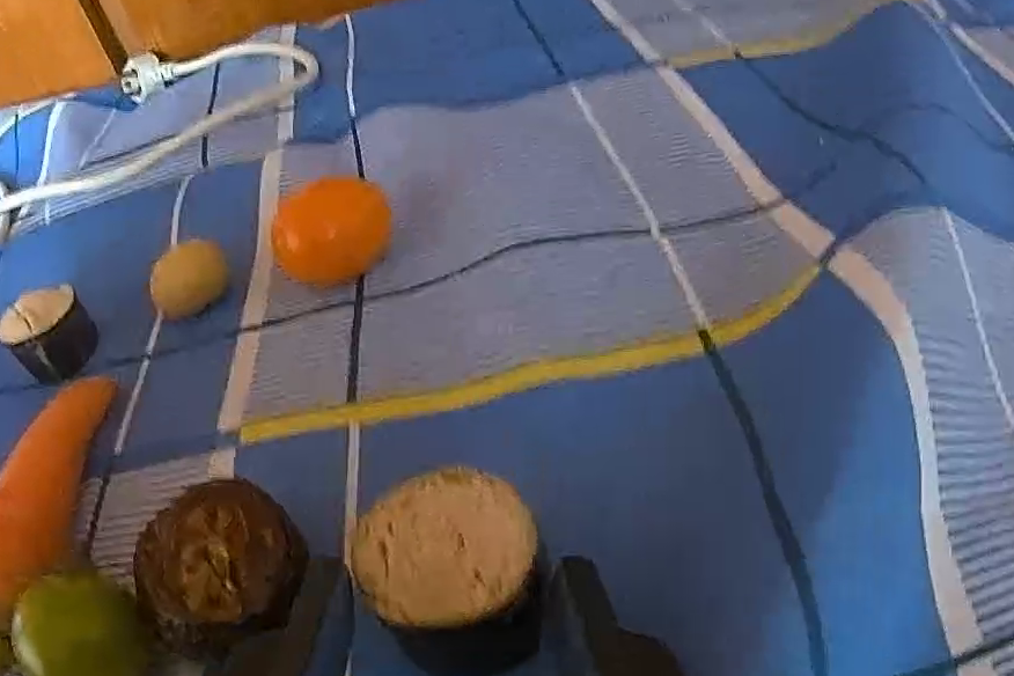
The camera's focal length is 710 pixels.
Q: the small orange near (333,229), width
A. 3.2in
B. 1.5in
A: B
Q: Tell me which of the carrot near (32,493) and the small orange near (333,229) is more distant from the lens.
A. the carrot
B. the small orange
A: B
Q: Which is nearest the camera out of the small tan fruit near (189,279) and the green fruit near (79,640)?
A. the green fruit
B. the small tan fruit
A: A
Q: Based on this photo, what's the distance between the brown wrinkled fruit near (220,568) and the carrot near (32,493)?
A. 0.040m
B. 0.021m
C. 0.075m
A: C
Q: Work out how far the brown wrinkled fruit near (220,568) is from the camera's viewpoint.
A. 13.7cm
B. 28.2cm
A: A
